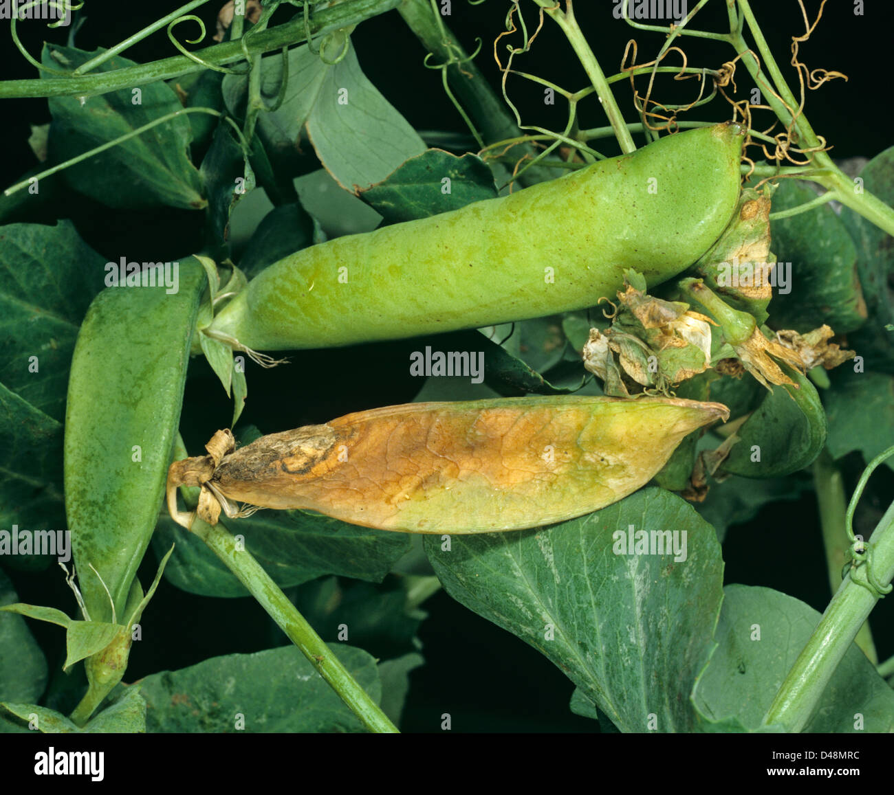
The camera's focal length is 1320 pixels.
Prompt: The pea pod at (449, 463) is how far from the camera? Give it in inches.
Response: The camera is 6.4 inches from the pea pod at (449, 463).

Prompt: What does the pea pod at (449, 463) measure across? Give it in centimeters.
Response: Close to 1.5 centimeters.

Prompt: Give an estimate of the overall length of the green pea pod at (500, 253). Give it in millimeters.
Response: I make the green pea pod at (500, 253) about 67 millimeters.

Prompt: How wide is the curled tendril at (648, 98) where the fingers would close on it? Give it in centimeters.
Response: Roughly 0.9 centimeters.

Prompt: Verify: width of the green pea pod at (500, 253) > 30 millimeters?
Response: no

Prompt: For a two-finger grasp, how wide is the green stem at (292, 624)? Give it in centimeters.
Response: Roughly 0.3 centimeters.

